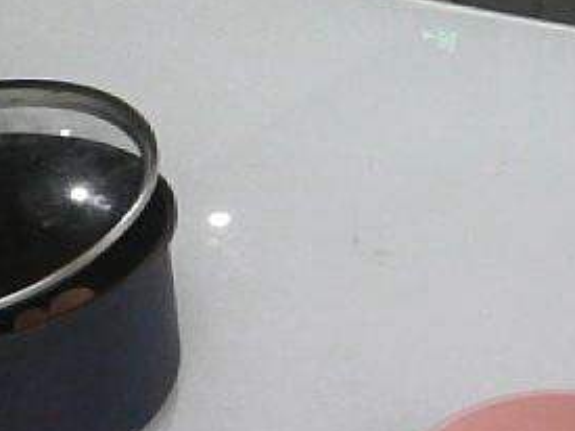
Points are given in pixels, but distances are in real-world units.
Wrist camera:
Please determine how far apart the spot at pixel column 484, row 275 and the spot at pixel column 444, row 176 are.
~0.113 m
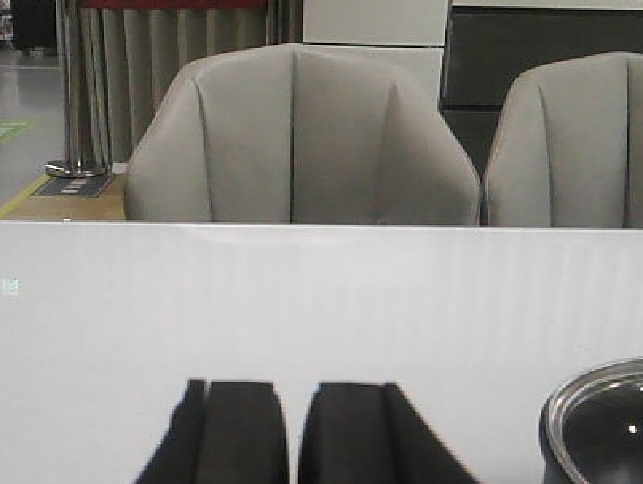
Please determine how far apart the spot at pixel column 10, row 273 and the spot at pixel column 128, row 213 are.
~0.337 m
